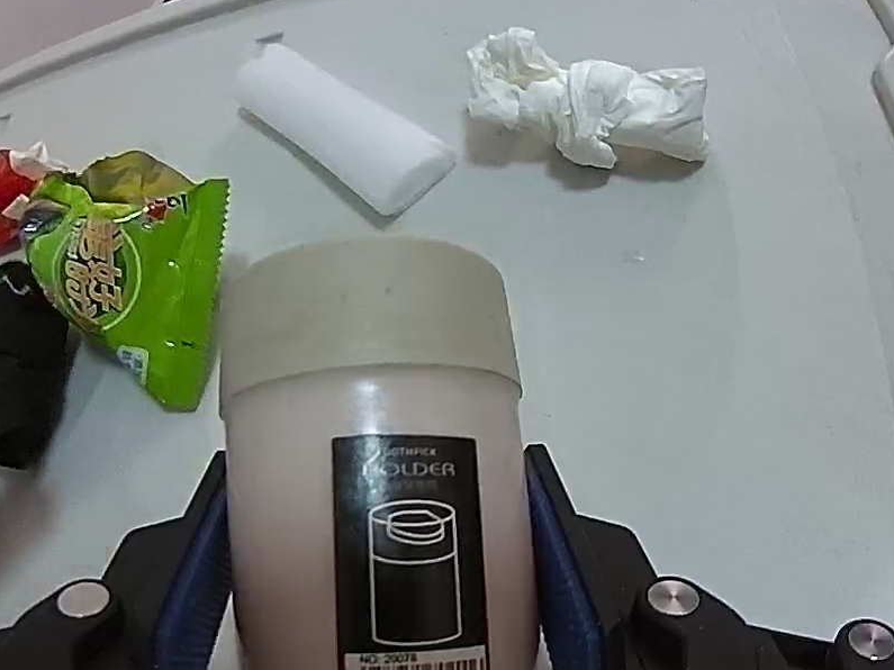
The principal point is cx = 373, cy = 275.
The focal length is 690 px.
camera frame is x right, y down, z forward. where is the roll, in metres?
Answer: (-0.016, -0.066, 0.270)
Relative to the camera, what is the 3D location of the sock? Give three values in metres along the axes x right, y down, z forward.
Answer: (-0.143, 0.029, 0.237)
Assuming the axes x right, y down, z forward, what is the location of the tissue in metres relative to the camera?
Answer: (0.069, -0.066, 0.217)
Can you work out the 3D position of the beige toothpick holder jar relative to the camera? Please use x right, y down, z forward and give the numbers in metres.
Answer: (-0.001, 0.024, 0.082)
